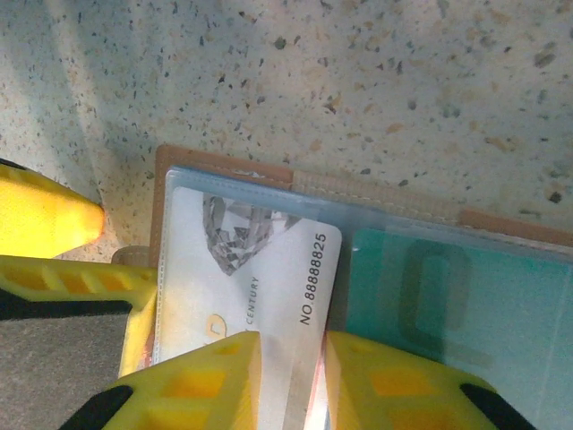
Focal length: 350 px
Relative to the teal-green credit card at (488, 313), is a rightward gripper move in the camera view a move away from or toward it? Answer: toward
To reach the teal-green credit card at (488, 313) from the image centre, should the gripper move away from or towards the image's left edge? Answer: away from
